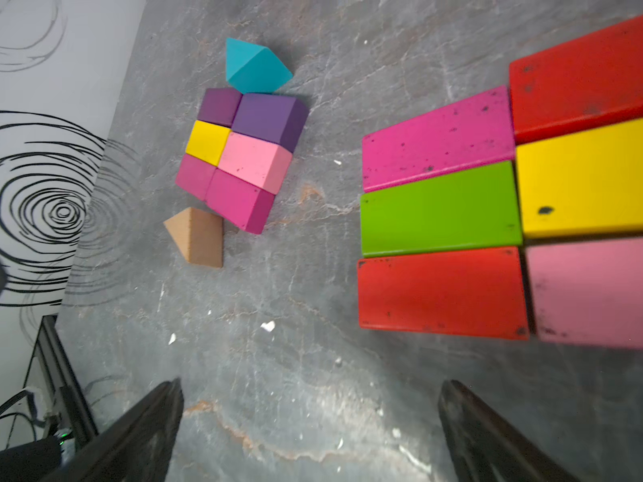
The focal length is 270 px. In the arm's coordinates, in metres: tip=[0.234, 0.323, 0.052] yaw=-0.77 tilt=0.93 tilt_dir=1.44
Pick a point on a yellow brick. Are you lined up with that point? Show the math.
Yellow brick: at (617, 178)
Where the gripper would land if lowered vertically: (369, 372)
Offset right in the image ≈ 0.090 m
Offset up in the image ≈ 0.064 m
Image right, in the arm's axes = (cos(yaw), sin(yaw)) = (cos(-0.77), sin(-0.77)) = (0.718, -0.696)
Image up, in the arm's axes = (-sin(yaw), cos(yaw)) = (0.696, 0.718)
Move = offset right · image right + offset up · image up = 0.090 · (0.718, -0.696) + 0.064 · (0.696, 0.718) = (0.109, -0.017) m
Target = tip + move = (0.234, 0.323) + (0.109, -0.017) = (0.343, 0.306) m
Distance to move = √(0.109² + (-0.017)²) = 0.110 m
Lined up (within 0.02 m)? 0.110 ≥ 0.02, so no
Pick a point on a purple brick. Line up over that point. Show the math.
Purple brick: at (272, 117)
Where the gripper would land if lowered vertically: (369, 372)
Offset right in the image ≈ -0.056 m
Offset up in the image ≈ 0.144 m
Image right, in the arm's axes = (cos(yaw), sin(yaw)) = (cos(-0.77), sin(-0.77)) = (0.718, -0.696)
Image up, in the arm's axes = (-sin(yaw), cos(yaw)) = (0.696, 0.718)
Move = offset right · image right + offset up · image up = -0.056 · (0.718, -0.696) + 0.144 · (0.696, 0.718) = (0.060, 0.142) m
Target = tip + move = (0.234, 0.323) + (0.060, 0.142) = (0.294, 0.465) m
Distance to move = √(0.060² + 0.142²) = 0.154 m
Lined up before the move (within 0.02 m)? 0.154 ≥ 0.02, so no
